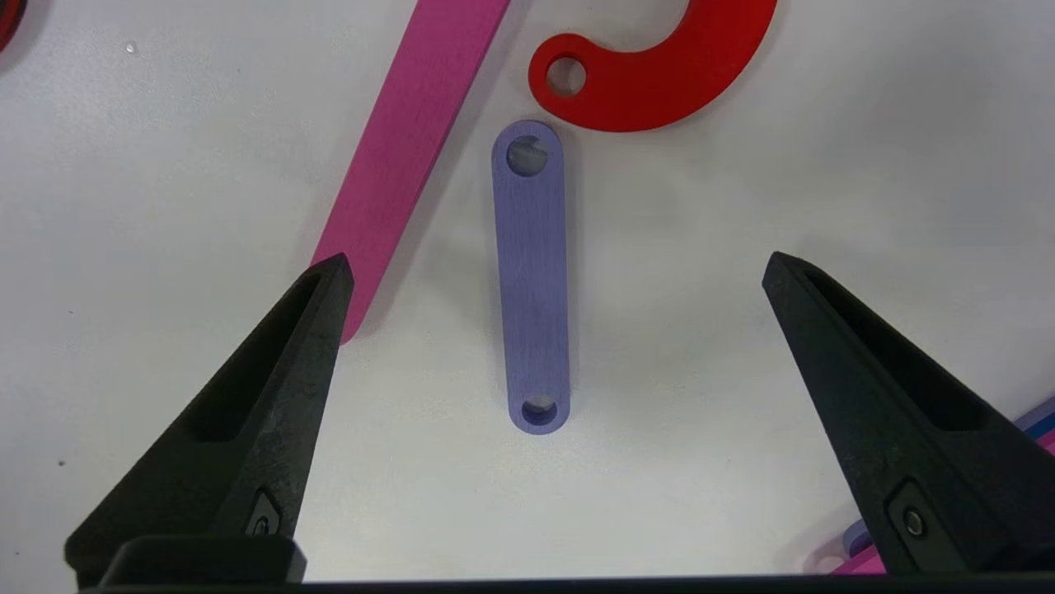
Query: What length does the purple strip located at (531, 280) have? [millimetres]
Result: Looks like 88mm.
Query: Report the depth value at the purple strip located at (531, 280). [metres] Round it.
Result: Somewhere near 0.14m.
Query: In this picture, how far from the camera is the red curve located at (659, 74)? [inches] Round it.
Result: Depth: 5in.
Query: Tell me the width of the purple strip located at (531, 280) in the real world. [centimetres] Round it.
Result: Around 2cm, I'd say.
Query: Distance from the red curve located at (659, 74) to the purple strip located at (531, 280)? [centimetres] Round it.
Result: ~6cm
